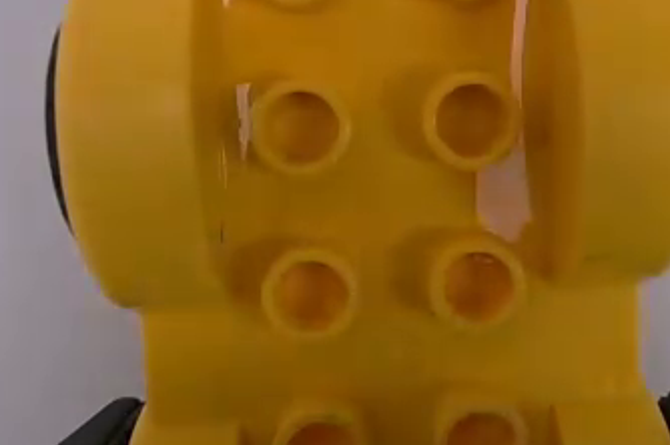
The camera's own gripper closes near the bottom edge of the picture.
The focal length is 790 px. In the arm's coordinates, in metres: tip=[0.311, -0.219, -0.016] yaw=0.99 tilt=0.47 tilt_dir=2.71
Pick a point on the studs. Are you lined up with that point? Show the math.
Studs: pixel (311, 295)
Spot straight below the gripper: (410, 439)
Error right in the image ≈ -0.007 m
Error up in the image ≈ 0.020 m
Image right, in the arm's axes = (cos(yaw), sin(yaw)) = (cos(0.99), sin(0.99)) = (0.549, 0.836)
Image up, in the arm's axes = (-sin(yaw), cos(yaw)) = (-0.836, 0.549)
Move = error right · image right + error up · image up = -0.007 · (0.549, 0.836) + 0.020 · (-0.836, 0.549) = (-0.021, 0.005) m
New position = tip + move = (0.311, -0.219) + (-0.021, 0.005) = (0.290, -0.214) m
Length of the move = √((-0.021)² + 0.005²) = 0.022 m
Lined up (within 0.02 m)? 0.022 ≥ 0.02, so no
